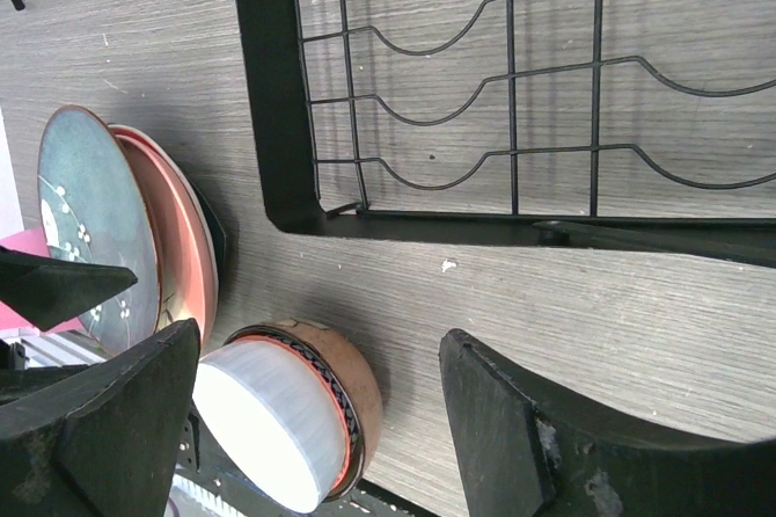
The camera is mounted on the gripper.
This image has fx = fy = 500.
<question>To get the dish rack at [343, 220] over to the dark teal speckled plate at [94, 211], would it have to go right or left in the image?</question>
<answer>Left.</answer>
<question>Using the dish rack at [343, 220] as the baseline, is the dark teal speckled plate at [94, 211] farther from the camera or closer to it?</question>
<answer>Farther.</answer>
